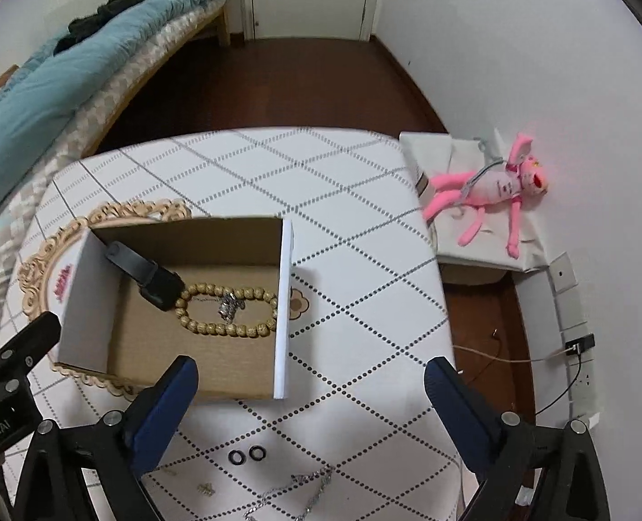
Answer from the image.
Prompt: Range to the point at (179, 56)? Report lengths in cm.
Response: 138.6 centimetres

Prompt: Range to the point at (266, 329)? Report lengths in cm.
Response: 21.5 centimetres

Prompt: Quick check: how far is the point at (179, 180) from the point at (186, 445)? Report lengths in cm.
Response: 27.7 centimetres

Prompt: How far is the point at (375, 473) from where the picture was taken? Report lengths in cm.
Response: 17.1 centimetres

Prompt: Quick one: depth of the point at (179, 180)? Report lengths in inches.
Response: 11.3 inches

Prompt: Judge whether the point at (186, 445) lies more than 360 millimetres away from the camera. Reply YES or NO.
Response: NO

